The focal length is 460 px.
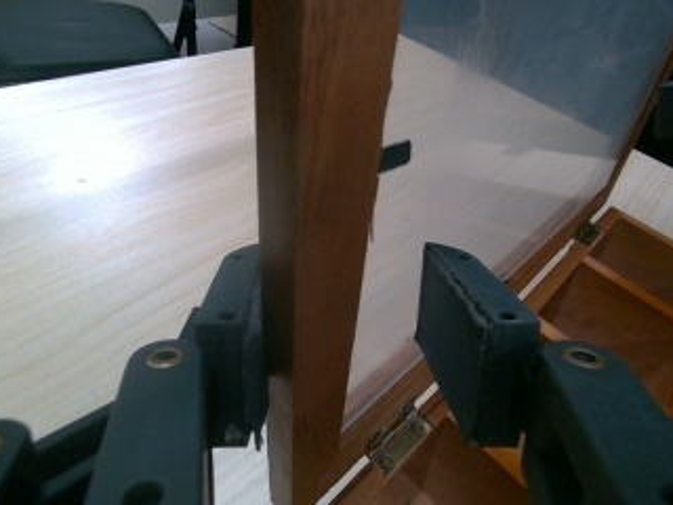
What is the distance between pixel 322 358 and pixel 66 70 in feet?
3.286

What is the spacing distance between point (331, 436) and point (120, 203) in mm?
222

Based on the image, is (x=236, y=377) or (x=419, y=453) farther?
(x=419, y=453)

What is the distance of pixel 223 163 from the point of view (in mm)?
316

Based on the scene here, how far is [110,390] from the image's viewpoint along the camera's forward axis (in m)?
0.183

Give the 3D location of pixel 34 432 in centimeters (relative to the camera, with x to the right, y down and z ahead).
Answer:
(-11.5, 6.9, 16.4)

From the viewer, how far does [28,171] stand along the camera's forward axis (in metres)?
0.264

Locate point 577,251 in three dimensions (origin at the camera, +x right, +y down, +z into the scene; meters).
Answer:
(0.121, -0.001, 0.240)

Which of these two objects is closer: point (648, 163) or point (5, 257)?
point (5, 257)

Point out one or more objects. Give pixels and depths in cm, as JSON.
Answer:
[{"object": "brass hinge", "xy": [398, 438], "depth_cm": 13.5}, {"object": "post", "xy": [318, 209], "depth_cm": 5.7}]

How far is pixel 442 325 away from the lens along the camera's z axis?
0.291 feet

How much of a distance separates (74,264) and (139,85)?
0.682 ft

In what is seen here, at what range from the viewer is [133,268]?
23.1 centimetres

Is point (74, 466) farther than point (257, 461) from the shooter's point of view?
No

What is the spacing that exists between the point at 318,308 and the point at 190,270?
0.188 metres

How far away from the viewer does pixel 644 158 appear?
0.481m

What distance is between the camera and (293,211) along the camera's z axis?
0.056 m

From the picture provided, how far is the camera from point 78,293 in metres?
0.212
